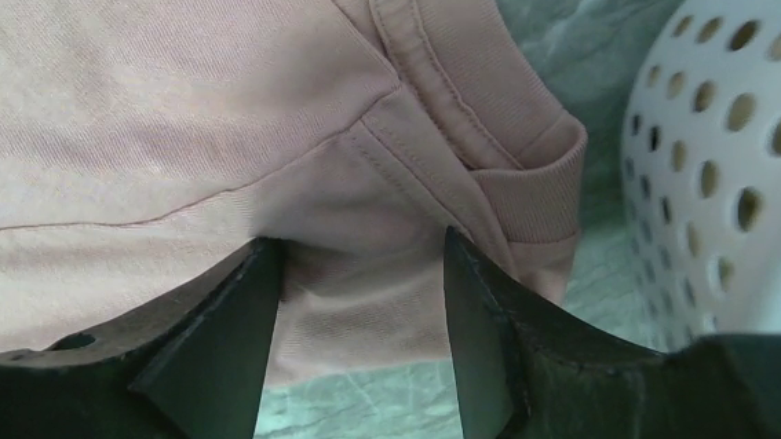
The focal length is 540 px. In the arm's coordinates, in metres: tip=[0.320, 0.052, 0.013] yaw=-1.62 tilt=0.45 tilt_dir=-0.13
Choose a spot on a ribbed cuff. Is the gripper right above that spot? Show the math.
Ribbed cuff: pixel (535, 180)
Going straight down, the gripper lands at: (360, 244)
Gap right in the image ≈ 0.044 m
Gap up in the image ≈ 0.021 m
Image right, in the arm's axes = (cos(yaw), sin(yaw)) = (cos(-1.62), sin(-1.62)) = (-0.049, -0.999)
Image up, in the arm's axes = (-sin(yaw), cos(yaw)) = (0.999, -0.049)
Move = gap right × image right + gap up × image up = 0.044 × (-0.049, -0.999) + 0.021 × (0.999, -0.049) = (0.019, -0.045) m
New position = tip + move = (0.320, 0.052) + (0.019, -0.045) = (0.339, 0.007) m
Distance to move = √(0.019² + (-0.045)²) = 0.049 m
Lined up (within 0.02 m)? 0.049 ≥ 0.02, so no
